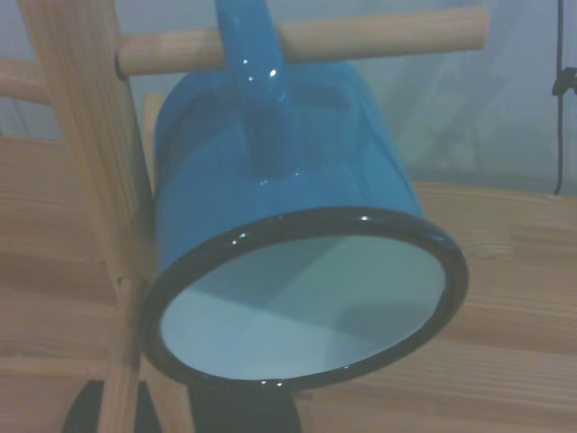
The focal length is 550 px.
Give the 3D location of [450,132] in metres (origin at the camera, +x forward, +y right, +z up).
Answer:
(0.736, 0.216, 0.115)

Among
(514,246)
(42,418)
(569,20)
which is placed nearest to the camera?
(42,418)

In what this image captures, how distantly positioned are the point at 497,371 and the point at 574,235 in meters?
0.158

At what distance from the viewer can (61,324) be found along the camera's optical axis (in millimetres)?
422

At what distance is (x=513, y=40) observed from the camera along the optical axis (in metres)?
0.639

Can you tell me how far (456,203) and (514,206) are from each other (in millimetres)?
52

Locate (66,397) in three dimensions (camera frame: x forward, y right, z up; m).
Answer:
(0.386, -0.152, -0.123)

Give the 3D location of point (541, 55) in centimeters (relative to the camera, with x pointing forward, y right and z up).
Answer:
(64.4, 29.3, 18.9)

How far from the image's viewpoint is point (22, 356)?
406mm

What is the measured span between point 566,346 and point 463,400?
9.7 centimetres

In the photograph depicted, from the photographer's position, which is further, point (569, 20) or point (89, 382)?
point (569, 20)

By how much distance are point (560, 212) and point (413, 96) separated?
26.1cm

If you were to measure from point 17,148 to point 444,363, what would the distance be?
425 mm

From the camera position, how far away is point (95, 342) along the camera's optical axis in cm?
41.3

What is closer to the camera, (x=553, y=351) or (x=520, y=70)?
(x=553, y=351)

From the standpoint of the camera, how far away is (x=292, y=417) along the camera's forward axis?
37.9 cm

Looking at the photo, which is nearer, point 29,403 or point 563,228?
point 29,403

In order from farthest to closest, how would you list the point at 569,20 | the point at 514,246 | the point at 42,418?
the point at 569,20 > the point at 514,246 > the point at 42,418

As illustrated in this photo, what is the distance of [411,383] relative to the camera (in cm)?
40.2

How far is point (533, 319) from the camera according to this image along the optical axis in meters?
0.438

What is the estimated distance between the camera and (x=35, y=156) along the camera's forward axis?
1.716 ft

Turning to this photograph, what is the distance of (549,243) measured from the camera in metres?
0.482

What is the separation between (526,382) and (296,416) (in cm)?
17.2
